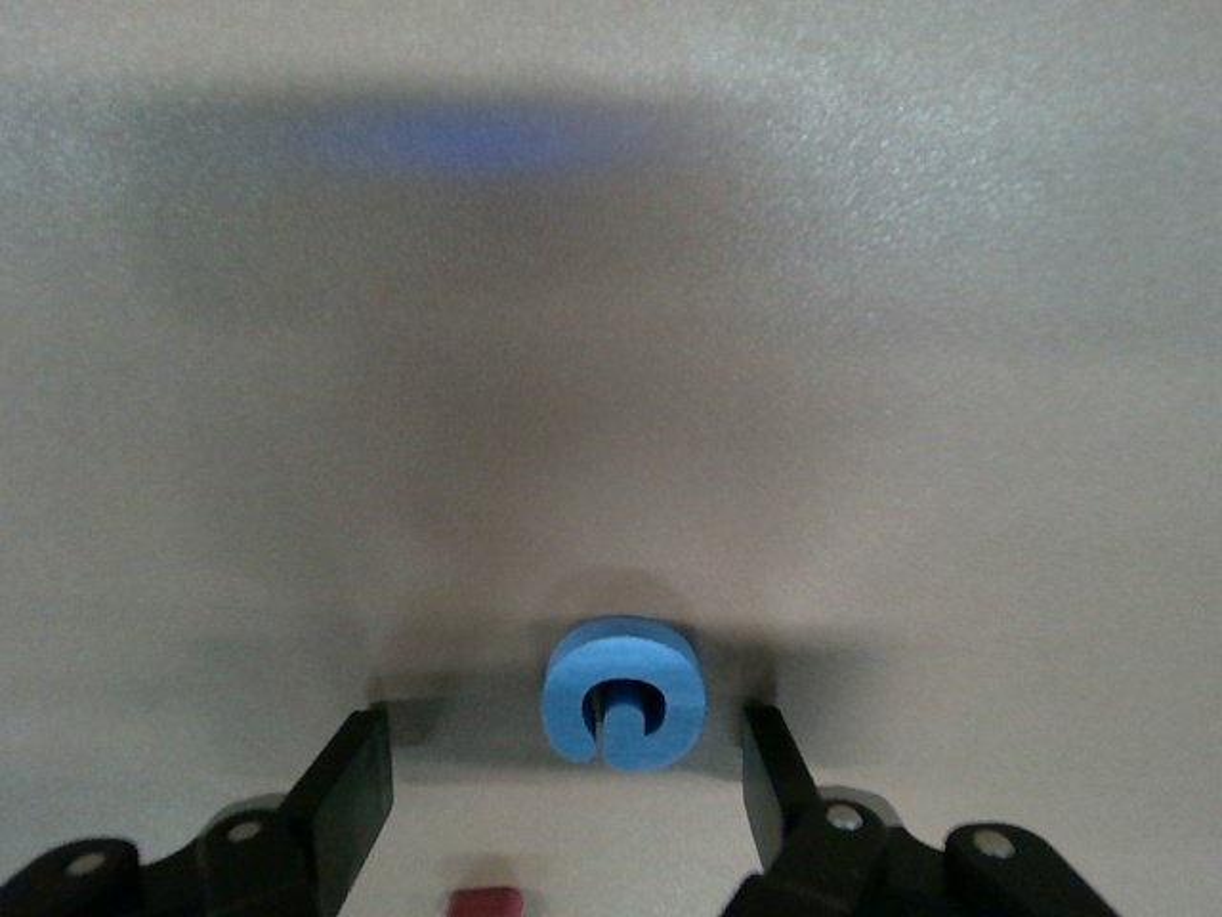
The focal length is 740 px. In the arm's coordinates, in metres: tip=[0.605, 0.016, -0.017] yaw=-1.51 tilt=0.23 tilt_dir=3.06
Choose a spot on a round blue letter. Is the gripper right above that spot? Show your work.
Round blue letter: at (625, 694)
Where the gripper would land: (566, 730)
Gap right in the image: about 0.013 m
Gap up in the image: about 0.023 m
Image right, in the arm's axes = (cos(yaw), sin(yaw)) = (cos(-1.51), sin(-1.51)) = (0.061, -0.998)
Image up, in the arm's axes = (-sin(yaw), cos(yaw)) = (0.998, 0.061)
Move = gap right * image right + gap up * image up = 0.013 * (0.061, -0.998) + 0.023 * (0.998, 0.061) = (0.024, -0.012) m
Target = tip + move = (0.605, 0.016) + (0.024, -0.012) = (0.629, 0.004) m
Length of the move = sqrt(0.024^2 + (-0.012)^2) = 0.027 m
Lined up (within 0.02 m)? 0.027 >= 0.02, so no
